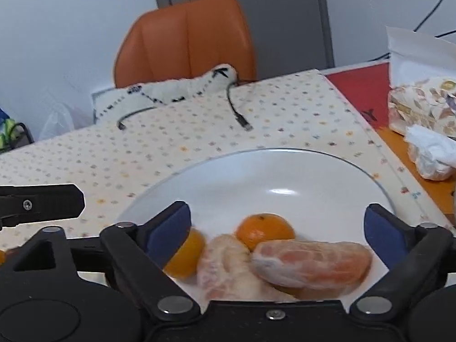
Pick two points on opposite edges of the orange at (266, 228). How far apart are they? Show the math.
Physical span ≈ 3.5 cm
Endpoints: (236, 237), (287, 222)
Span in the image = √((287 − 236)² + (237 − 222)²) = 53 px
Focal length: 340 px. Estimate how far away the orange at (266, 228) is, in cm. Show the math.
Distance from the camera = focal length × physical span ÷ span in the image = 340 × 3.5 ÷ 53 = 22.5 cm
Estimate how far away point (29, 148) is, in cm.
53.8
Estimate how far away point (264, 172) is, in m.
0.295
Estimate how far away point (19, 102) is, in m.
1.569
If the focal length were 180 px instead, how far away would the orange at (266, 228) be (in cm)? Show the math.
Distance from the camera = focal length × physical span ÷ span in the image = 180 × 3.5 ÷ 53 = 11.9 cm
